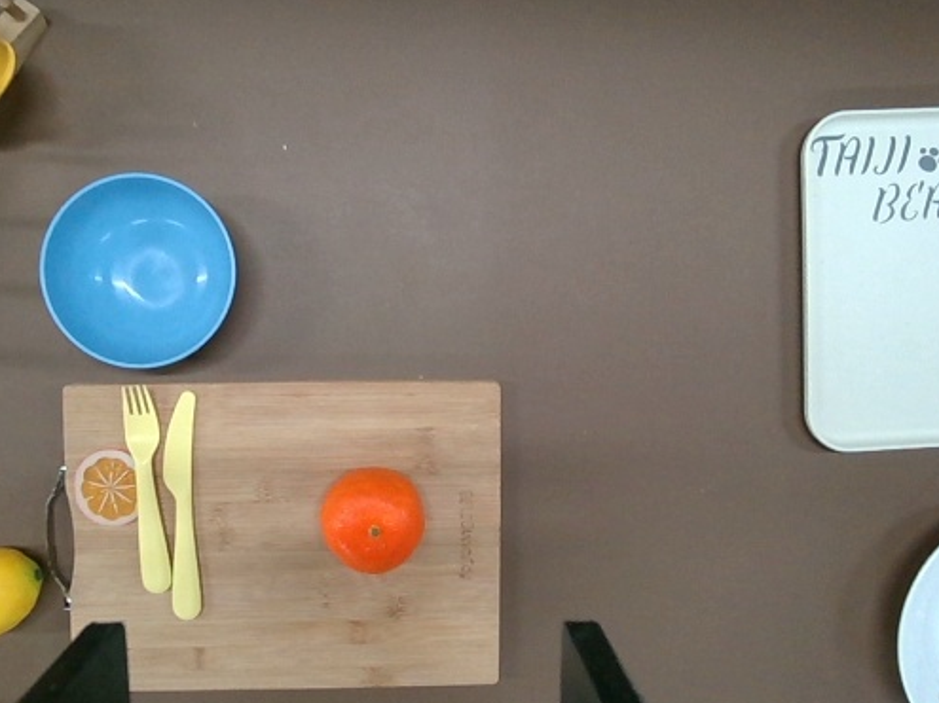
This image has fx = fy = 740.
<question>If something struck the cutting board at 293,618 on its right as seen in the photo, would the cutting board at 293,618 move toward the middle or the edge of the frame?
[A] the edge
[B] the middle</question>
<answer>A</answer>
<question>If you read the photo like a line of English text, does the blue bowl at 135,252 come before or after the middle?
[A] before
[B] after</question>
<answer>A</answer>
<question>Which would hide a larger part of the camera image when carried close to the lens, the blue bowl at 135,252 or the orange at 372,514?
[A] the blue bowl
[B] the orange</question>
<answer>A</answer>
